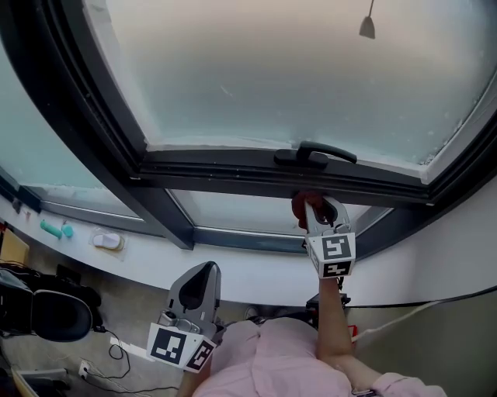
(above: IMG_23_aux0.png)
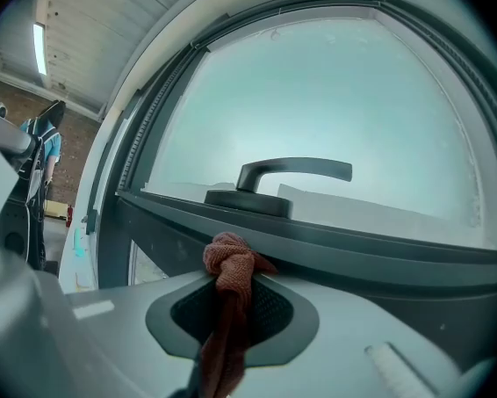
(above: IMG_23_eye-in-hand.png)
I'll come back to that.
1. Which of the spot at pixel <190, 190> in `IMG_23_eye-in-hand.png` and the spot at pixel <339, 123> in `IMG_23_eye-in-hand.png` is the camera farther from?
The spot at pixel <190, 190> in `IMG_23_eye-in-hand.png`.
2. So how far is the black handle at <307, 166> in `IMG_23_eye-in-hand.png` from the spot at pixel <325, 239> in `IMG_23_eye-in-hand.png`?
7.2 cm.
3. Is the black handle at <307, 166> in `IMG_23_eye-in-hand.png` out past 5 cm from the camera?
Yep.
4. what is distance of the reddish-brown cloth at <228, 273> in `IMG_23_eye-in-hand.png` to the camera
6.4 cm.
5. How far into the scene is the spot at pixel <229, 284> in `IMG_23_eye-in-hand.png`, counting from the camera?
6.0 cm.
